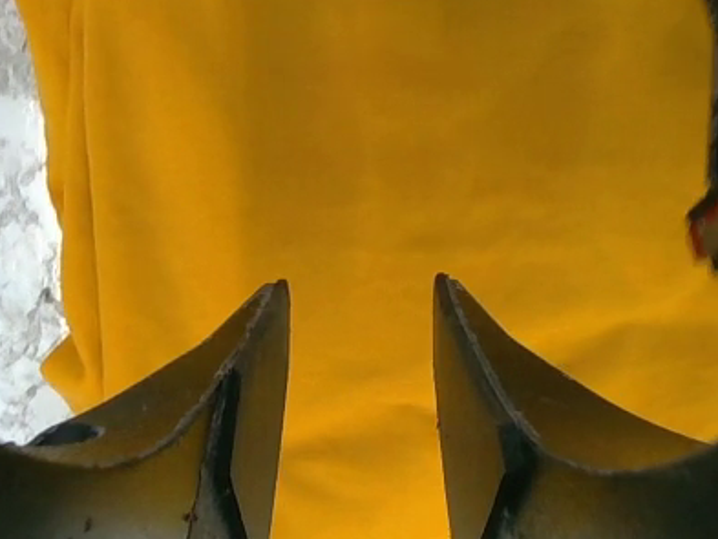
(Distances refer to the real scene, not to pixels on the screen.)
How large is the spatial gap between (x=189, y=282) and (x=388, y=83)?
0.246 feet

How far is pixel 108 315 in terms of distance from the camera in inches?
7.55

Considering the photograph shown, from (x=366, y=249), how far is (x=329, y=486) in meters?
0.07

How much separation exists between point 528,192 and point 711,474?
0.562 feet

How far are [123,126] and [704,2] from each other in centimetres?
16.0

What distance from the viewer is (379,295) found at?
206 millimetres

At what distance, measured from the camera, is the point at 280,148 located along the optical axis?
0.623ft

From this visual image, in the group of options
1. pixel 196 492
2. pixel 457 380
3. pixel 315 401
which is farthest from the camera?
pixel 315 401

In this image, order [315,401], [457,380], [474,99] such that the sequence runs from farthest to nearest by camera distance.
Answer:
[315,401], [474,99], [457,380]

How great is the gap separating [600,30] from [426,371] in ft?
0.36

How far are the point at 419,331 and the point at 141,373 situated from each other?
79 mm

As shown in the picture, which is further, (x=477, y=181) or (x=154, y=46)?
(x=477, y=181)

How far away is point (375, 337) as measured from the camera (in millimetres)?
210

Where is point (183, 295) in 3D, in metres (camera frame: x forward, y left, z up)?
(0.193, 0.047, -0.007)

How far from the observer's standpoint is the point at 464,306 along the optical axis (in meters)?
0.13

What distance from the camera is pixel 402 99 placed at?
19.0 centimetres

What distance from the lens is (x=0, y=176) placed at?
207 millimetres

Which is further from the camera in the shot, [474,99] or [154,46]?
[474,99]

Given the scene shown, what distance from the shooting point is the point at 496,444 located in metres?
0.08

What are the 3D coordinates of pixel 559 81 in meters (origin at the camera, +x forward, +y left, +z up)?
(0.194, -0.056, 0.052)

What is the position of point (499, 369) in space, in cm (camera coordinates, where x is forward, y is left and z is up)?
(10.0, -1.9, -1.4)

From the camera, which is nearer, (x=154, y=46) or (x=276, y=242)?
(x=154, y=46)

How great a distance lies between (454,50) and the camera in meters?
0.19
